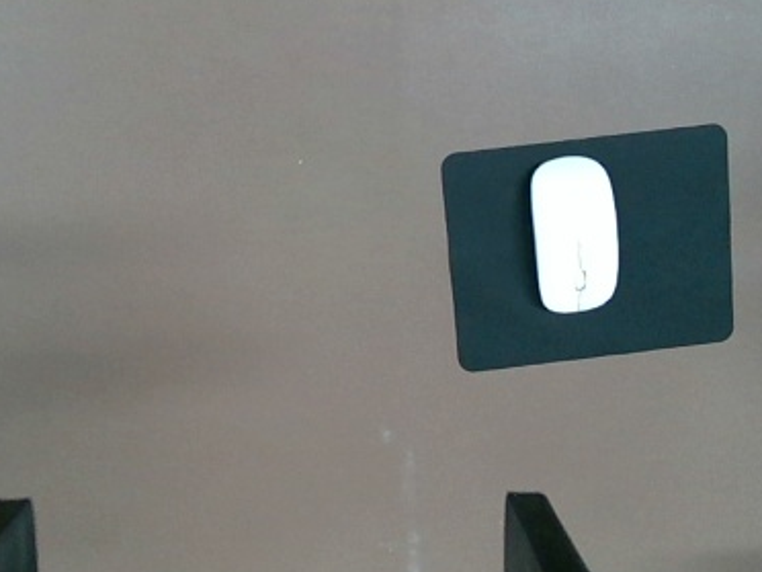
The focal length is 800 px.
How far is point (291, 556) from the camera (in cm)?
60.6
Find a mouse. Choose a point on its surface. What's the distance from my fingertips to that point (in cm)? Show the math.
Where the fingertips would meet: pixel (274, 510), depth ≈ 16.4 cm
Mouse: pixel (574, 212), depth ≈ 55.6 cm
Forward = object depth - fingertip depth = 55.6 - 16.4 = 39.2 cm
Right of the fingertips ≈ 18.6 cm
Down from the fingertips ≈ -6.1 cm
Straight-line distance = sqrt(forward^2 + right^2 + down^2) = sqrt(39.2^2 + 18.6^2 + (-6.1)^2) = 43.8 cm
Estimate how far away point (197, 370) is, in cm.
58.1
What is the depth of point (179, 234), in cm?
56.5
